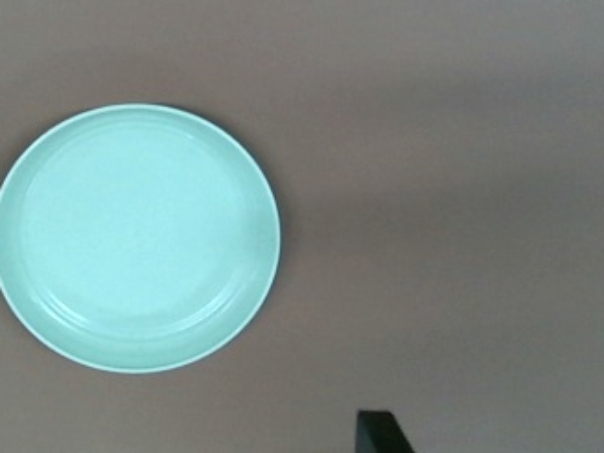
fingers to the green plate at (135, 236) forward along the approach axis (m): 0.344
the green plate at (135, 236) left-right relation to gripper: left
